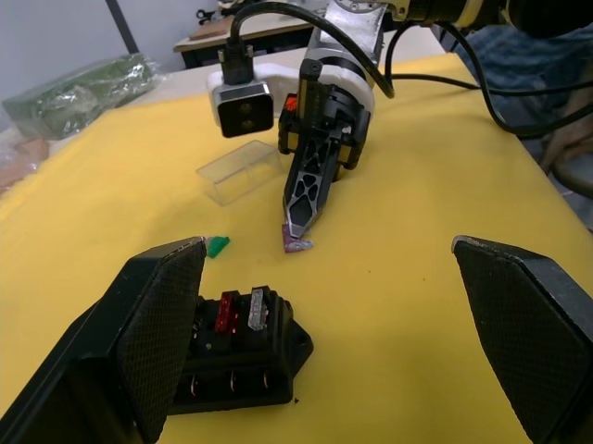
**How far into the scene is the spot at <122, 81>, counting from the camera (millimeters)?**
684 millimeters.

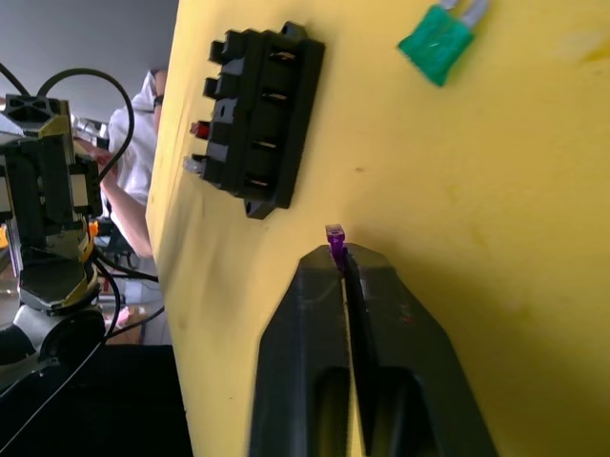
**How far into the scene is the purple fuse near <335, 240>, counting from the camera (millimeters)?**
104 millimeters.

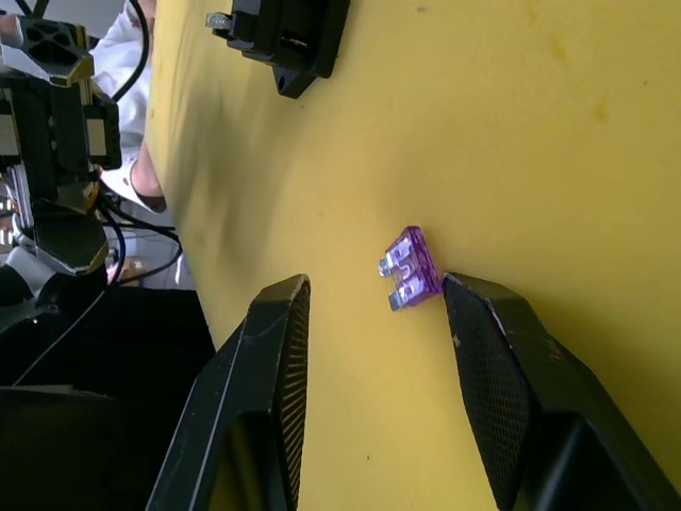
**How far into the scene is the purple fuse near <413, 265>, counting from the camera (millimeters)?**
106 millimeters.

